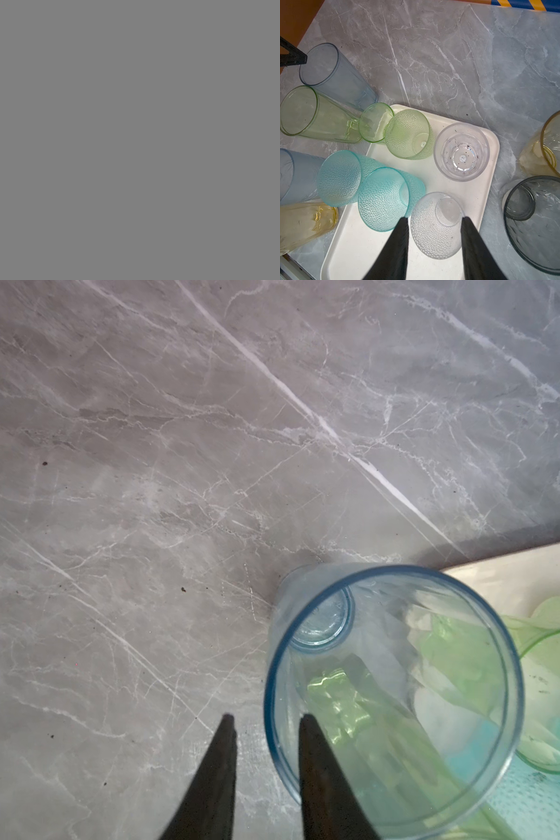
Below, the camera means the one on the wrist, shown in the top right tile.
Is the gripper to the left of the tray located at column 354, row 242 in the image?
nope

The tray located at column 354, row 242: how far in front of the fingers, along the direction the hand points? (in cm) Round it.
14 centimeters

